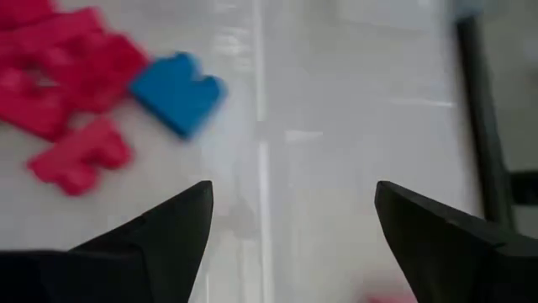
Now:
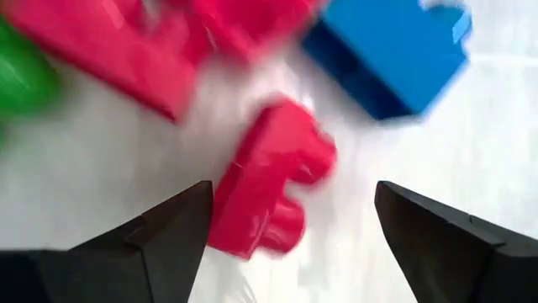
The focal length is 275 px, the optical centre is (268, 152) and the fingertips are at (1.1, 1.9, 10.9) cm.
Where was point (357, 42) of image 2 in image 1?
[151, 98]
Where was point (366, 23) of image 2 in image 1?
[157, 89]
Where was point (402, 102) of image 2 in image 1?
[177, 126]
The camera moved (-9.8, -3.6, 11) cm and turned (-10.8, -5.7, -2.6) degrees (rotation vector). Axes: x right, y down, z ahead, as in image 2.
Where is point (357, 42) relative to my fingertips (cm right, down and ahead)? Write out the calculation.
Same point in image 1: (151, 98)
Lens distortion: small
Corrected for the turn = (151, 98) rotated by (10.8, 5.7, 2.6) degrees = (180, 40)
Parallax in x = 180 - 357 = -177 px
Pixels from centre = 180 - 268 = -88 px
Depth = (focal length * move right - pixels from centre * move ahead) / parallax = (275 * (-9.8) - (-88) * 11) / (-177) = (-2695 - (-968)) / (-177) = -1727 / (-177) = 9.8 cm
Right of the camera = (x - centre x) * depth / focal length = (357 - 268) * 9.8 / 275 = 3.2 cm
Down from the camera = (y - centre y) * depth / focal length = (42 - 152) * 9.8 / 275 = -3.9 cm
From the fingertips = (right, down, depth) - fingertips = (3.2, -3.9, 9.8) - (1.1, 1.9, 10.9) = (2.1, -5.8, -1.1) cm
Between the fingers? no
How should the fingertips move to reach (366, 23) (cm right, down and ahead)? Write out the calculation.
Same point in image 1: (157, 89)
Lens distortion: small
Corrected for the turn = (157, 89) rotated by (10.8, 5.7, 2.6) degrees = (186, 30)
Parallax in x = 186 - 366 = -180 px
Pixels from centre = 186 - 268 = -82 px
Depth = (focal length * move right - pixels from centre * move ahead) / parallax = (275 * (-9.8) - (-82) * 11) / (-180) = (-2695 - (-902)) / (-180) = -1793 / (-180) = 10.0 cm
Right of the camera = (x - centre x) * depth / focal length = (366 - 268) * 10.0 / 275 = 3.6 cm
Down from the camera = (y - centre y) * depth / focal length = (23 - 152) * 10.0 / 275 = -4.7 cm
From the fingertips = (right, down, depth) - fingertips = (3.6, -4.7, 10.0) - (1.1, 1.9, 10.9) = (2.5, -6.6, -0.9) cm
Between the fingers? no
